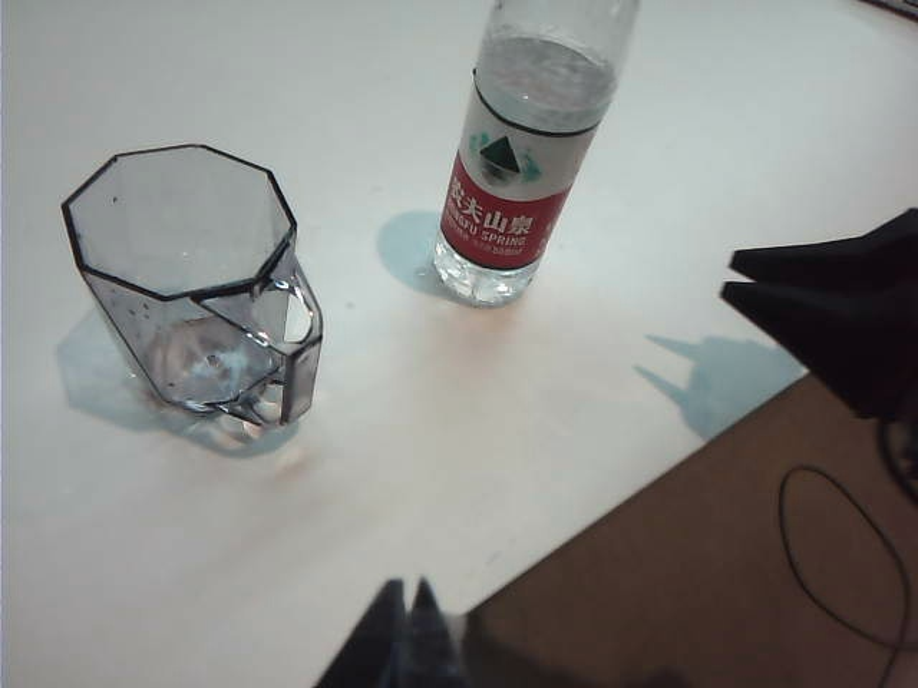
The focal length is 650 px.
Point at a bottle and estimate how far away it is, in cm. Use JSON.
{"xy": [547, 72], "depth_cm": 26.6}
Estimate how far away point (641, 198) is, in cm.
47.4
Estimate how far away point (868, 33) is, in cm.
73.1
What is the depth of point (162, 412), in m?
0.31
